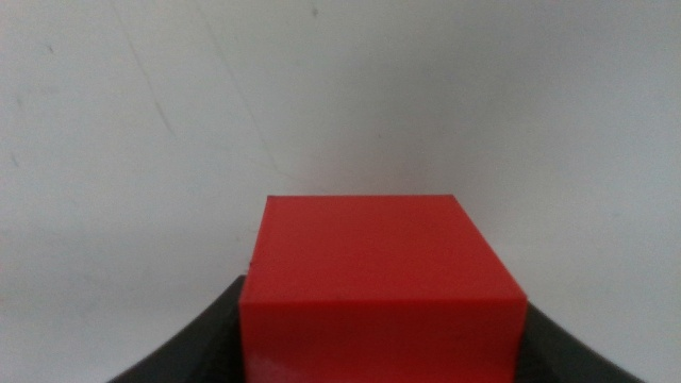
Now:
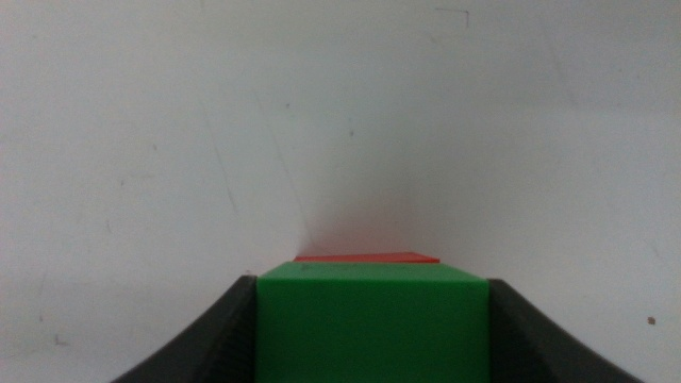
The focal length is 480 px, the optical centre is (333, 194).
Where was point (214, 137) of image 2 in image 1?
[137, 26]
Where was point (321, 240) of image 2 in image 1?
[292, 156]
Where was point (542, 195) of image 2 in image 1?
[575, 82]
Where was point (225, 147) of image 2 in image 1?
[154, 38]
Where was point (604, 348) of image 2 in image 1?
[632, 264]
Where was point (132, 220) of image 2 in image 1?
[50, 143]
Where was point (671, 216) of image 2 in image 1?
out of view
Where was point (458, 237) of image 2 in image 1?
[463, 143]
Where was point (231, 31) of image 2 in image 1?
out of view
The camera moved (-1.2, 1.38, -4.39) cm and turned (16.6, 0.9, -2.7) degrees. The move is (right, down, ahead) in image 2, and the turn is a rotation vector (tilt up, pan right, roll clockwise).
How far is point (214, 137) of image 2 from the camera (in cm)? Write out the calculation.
Match in image 1: (137, 26)
Lens distortion: small
Without the rotation = (137, 26) rotated by (-16.6, -0.9, 2.7) degrees = (144, 162)
Disparity in x = 144 - 214 = -70 px
Pixels from centre = 144 - 333 = -189 px
Depth = (focal length * move right - pixels from centre * move ahead) / disparity = (480 * (-1.2) - (-189) * (-4.39)) / (-70) = (-576 - 829.71) / (-70) = -1405.71 / (-70) = 20.1 cm
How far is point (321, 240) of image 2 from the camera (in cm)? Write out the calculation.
Match in image 1: (292, 156)
Lens distortion: small
Without the rotation = (292, 156) rotated by (-16.6, -0.9, 2.7) degrees = (282, 295)
Disparity in y = 295 - 240 = 55 px
Pixels from centre = 295 - 194 = 101 px
Depth = (focal length * move down - pixels from centre * move ahead) / disparity = (480 * 1.38 - 101 * (-4.39)) / 55 = (662.4 - (-443.39)) / 55 = 1105.79 / 55 = 20.1 cm
